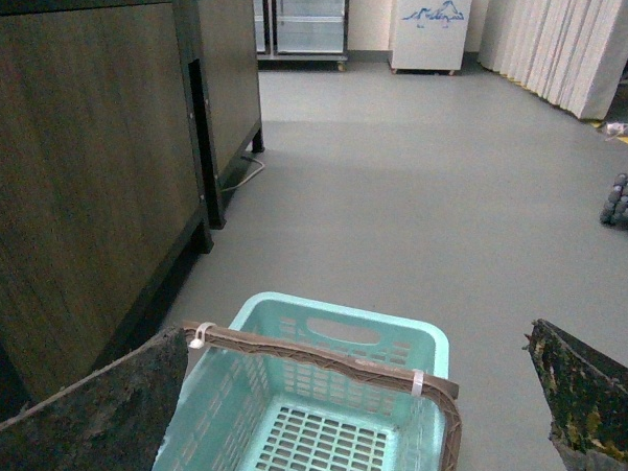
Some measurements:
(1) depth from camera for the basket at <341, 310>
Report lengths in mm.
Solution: 583mm
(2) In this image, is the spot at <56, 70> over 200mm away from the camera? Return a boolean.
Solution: True
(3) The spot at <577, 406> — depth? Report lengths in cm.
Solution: 8.1cm
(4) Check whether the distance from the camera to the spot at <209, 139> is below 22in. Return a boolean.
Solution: False
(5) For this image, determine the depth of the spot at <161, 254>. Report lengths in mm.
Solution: 808mm
